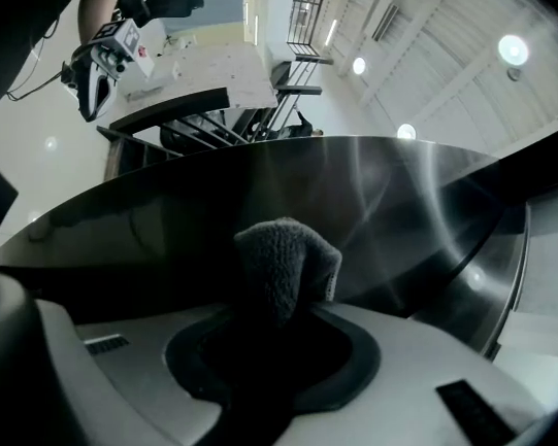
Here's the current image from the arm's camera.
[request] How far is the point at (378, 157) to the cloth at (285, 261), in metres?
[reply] 0.177
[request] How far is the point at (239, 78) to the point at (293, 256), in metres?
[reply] 2.179
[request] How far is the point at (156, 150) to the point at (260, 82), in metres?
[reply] 1.416
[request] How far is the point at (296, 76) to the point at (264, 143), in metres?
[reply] 4.478
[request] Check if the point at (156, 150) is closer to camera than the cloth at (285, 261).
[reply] Nope.
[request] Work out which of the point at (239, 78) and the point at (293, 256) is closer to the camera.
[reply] point at (293, 256)
